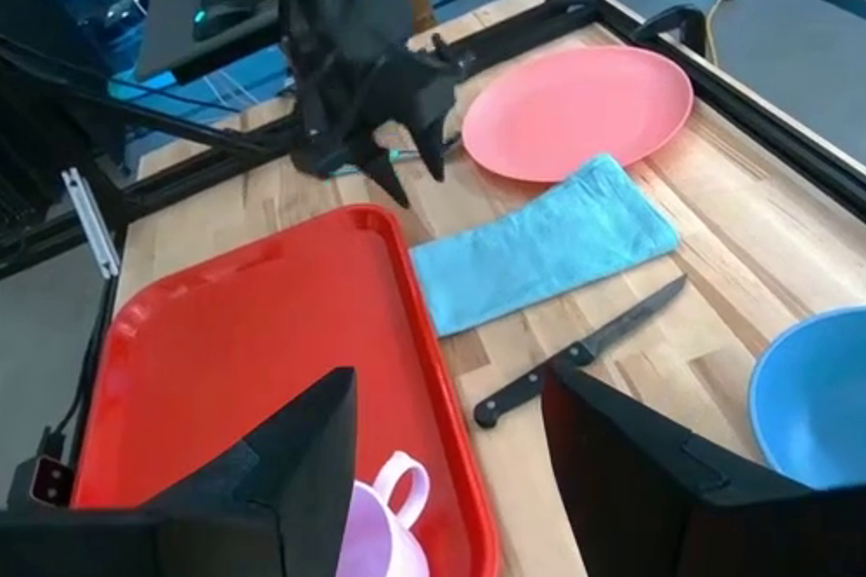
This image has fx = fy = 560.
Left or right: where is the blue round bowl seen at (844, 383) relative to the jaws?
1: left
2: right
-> 2: right
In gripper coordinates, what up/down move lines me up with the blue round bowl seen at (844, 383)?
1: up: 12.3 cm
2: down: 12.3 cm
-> 2: down: 12.3 cm
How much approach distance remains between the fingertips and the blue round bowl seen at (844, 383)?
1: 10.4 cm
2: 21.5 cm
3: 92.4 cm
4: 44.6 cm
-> 2: 21.5 cm
